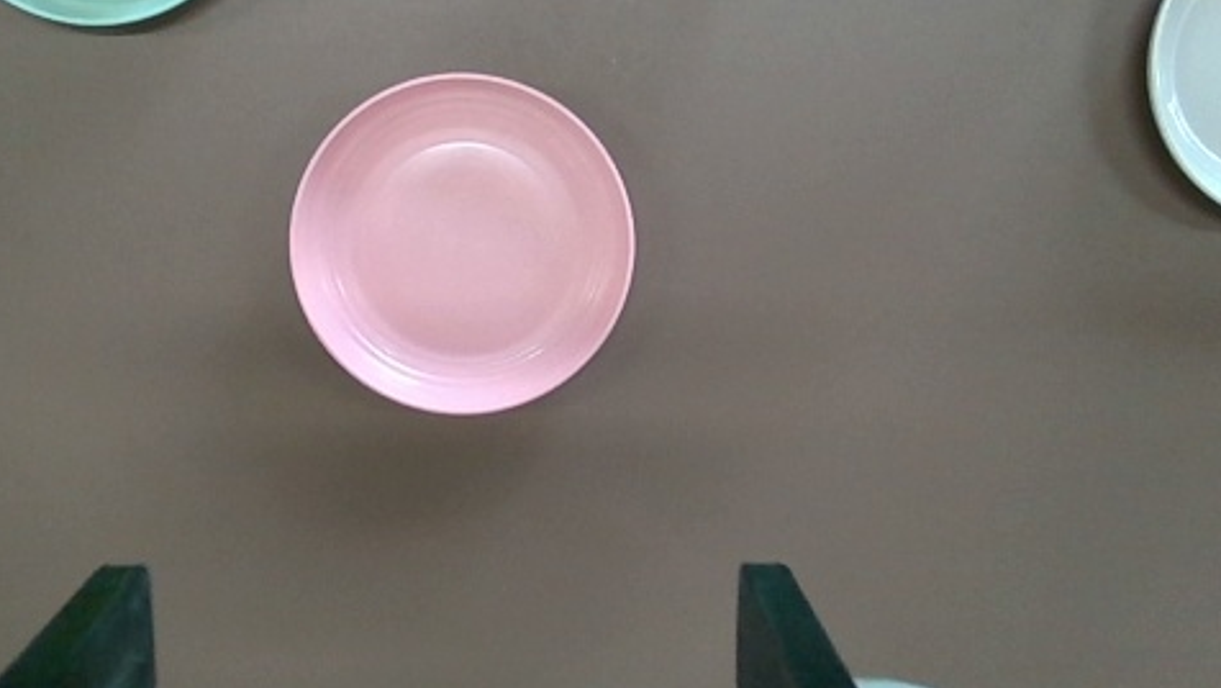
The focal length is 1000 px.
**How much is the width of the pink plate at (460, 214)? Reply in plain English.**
It's about 197 mm across.

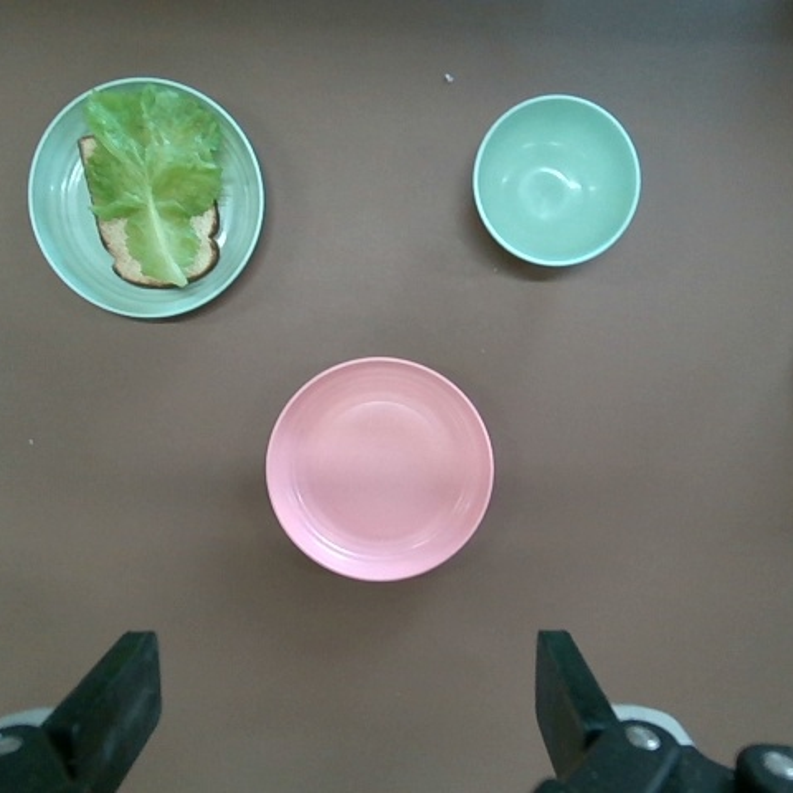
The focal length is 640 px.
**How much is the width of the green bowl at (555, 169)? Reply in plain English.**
It's about 134 mm across.

